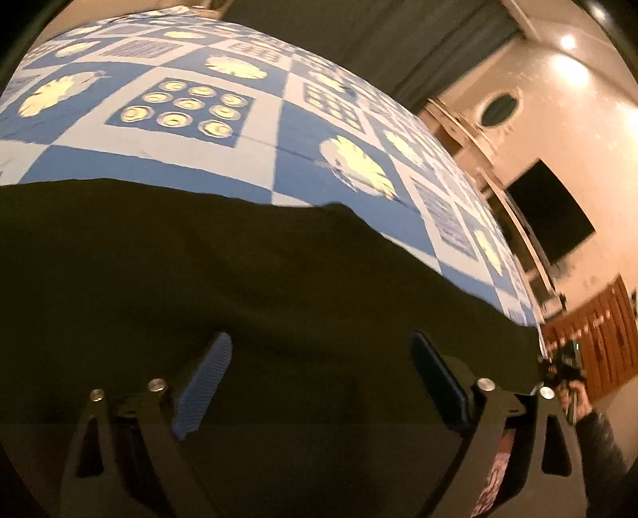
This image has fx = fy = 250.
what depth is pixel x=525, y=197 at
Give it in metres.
1.443 m

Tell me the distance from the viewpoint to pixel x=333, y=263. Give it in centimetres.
16.6 cm

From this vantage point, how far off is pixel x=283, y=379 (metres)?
0.116 m

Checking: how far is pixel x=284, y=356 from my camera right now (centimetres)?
12.0 cm

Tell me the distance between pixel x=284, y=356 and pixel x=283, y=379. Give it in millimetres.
12 mm

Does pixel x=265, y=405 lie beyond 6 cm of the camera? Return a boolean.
True

